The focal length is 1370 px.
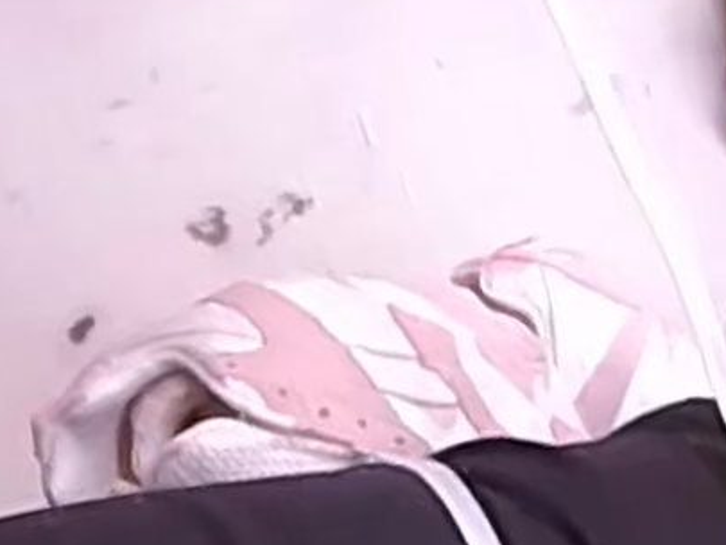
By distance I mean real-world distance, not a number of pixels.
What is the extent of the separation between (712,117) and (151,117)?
0.358m

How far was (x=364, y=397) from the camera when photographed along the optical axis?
1.746ft

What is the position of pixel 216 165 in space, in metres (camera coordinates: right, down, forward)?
(-0.091, -0.067, 0.882)

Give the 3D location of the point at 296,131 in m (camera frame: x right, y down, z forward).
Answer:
(-0.042, -0.090, 0.891)

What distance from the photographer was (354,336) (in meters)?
0.550

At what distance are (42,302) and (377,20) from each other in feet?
0.917

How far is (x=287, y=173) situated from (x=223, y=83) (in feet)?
0.275

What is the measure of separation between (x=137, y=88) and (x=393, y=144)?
6.75 inches

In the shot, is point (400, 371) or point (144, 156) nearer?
point (400, 371)

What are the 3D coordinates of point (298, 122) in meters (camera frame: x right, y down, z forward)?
(-0.041, -0.096, 0.894)

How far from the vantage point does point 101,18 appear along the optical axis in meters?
0.936

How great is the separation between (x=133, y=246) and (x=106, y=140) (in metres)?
0.079

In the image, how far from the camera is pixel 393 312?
0.560 metres

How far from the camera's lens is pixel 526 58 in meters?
0.891

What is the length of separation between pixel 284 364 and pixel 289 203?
351 mm

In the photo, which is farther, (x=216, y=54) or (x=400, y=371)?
(x=216, y=54)

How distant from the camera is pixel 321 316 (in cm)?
55.2

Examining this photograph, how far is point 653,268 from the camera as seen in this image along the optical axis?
0.808 m

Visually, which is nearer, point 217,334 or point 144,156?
point 217,334

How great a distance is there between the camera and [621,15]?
34.64 inches

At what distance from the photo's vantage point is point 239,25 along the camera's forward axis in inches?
36.60
